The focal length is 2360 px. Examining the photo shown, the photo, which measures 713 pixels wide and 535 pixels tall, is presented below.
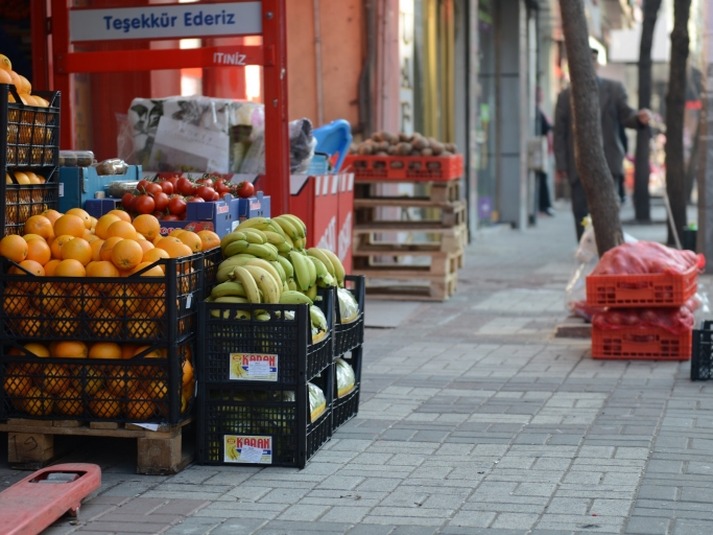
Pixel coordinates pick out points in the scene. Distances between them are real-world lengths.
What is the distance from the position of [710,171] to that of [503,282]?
100 inches

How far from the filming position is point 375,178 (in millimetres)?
22613

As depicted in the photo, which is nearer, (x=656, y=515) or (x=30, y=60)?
(x=656, y=515)

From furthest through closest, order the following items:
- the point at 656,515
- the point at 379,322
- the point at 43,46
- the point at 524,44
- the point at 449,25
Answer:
the point at 524,44
the point at 449,25
the point at 379,322
the point at 43,46
the point at 656,515

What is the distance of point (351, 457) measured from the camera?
10930 millimetres

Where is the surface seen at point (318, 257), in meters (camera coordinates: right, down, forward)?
(-0.20, -0.05, 12.40)

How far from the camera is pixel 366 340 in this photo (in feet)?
59.9

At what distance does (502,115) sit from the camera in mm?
41375

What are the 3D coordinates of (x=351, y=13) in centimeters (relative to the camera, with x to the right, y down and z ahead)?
(-6, -278, 2586)

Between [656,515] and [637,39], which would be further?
[637,39]

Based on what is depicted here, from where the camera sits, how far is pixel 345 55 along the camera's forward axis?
84.9ft

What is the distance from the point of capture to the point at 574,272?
20.0 meters

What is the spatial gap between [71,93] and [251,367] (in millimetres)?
7171

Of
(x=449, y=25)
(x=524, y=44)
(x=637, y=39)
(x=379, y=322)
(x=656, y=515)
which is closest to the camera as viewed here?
(x=656, y=515)

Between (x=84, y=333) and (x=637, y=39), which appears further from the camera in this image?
(x=637, y=39)

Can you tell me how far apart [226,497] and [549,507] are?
1331 millimetres

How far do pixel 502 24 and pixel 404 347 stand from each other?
2419 centimetres

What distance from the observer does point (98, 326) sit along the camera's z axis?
10.1 m

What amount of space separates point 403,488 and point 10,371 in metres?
1.82

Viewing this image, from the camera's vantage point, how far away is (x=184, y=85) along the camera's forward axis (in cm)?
2123

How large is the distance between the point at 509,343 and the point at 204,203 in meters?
5.62

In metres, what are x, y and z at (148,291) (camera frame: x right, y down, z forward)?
(-0.88, 0.10, 10.01)

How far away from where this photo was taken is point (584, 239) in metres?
19.3
